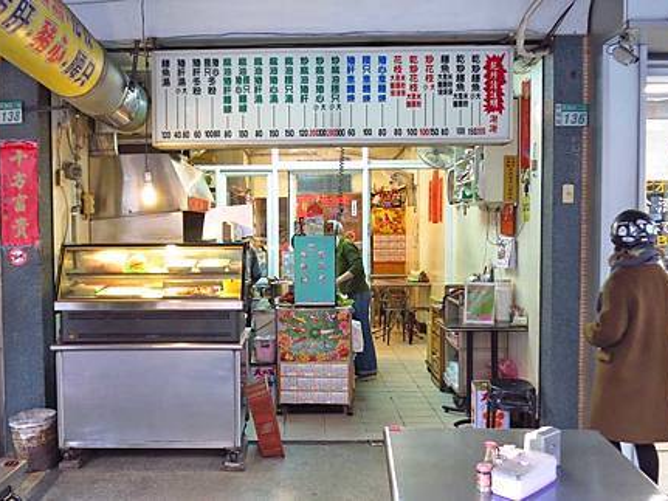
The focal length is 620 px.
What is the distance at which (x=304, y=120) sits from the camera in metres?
4.21

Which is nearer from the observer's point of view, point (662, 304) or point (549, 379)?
point (662, 304)

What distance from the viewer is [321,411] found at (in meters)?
5.39

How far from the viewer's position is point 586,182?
4.21 m

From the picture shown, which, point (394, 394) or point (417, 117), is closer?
point (417, 117)

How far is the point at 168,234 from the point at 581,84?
343cm

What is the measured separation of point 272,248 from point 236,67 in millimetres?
4881

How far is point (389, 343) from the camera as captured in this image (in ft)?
28.4

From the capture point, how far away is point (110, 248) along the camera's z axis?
440 centimetres

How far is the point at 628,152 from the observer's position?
4.05 metres

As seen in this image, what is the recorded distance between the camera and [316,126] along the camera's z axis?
4.21 meters

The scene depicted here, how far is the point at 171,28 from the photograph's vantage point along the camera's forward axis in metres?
4.09

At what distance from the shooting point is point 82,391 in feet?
13.5

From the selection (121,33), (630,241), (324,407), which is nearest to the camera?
(630,241)

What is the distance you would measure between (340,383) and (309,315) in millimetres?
632

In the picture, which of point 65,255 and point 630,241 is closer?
point 630,241

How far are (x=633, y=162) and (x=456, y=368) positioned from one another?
7.86 feet

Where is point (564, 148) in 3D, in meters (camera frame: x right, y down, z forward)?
(1.52, -0.67, 4.21)

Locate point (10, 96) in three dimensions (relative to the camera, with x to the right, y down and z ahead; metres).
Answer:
(-2.22, -1.05, 4.08)

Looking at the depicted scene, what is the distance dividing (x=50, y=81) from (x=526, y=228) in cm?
361

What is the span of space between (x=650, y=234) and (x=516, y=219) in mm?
1989

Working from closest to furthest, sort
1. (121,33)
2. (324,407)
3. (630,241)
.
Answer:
1. (630,241)
2. (121,33)
3. (324,407)

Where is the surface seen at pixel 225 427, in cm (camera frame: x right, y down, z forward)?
(-75, 121, 420)
